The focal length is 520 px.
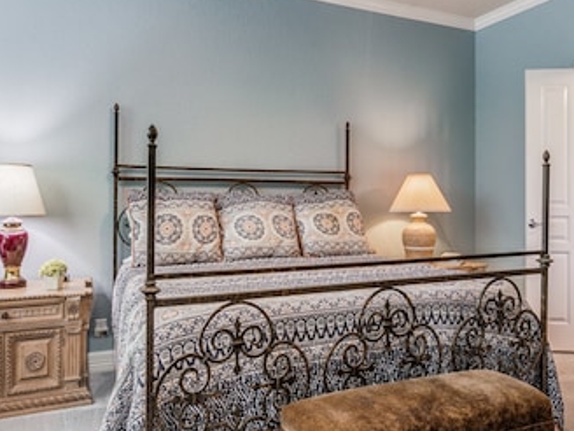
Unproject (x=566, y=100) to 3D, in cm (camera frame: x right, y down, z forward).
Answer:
(216, -89, 382)

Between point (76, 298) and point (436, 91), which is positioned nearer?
point (76, 298)

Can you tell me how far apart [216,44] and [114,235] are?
1.53 m

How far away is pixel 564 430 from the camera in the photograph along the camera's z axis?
2.49 metres

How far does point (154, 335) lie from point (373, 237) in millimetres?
2835

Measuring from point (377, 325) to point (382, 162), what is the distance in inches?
101

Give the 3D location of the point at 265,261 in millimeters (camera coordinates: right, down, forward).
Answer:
(-119, 275, 3240)

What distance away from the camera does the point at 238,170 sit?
388cm

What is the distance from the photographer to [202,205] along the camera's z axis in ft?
11.2

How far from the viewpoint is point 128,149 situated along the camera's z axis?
3.65 m

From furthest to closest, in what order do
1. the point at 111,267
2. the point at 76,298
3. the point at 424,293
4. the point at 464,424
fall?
the point at 111,267
the point at 76,298
the point at 424,293
the point at 464,424

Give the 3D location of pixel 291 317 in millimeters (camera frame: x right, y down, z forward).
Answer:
(25, 372, 1958)

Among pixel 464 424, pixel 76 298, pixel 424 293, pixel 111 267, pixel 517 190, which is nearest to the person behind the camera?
pixel 464 424

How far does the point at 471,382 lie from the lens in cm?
190

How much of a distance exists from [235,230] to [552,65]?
285cm

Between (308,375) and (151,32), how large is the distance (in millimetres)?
2733

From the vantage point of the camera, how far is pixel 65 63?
3.47m

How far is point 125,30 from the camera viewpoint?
3600 millimetres

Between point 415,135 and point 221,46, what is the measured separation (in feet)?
6.07

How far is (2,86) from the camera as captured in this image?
132 inches

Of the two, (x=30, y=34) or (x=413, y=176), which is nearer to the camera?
(x=30, y=34)

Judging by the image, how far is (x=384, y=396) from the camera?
1.80m

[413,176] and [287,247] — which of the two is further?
[413,176]
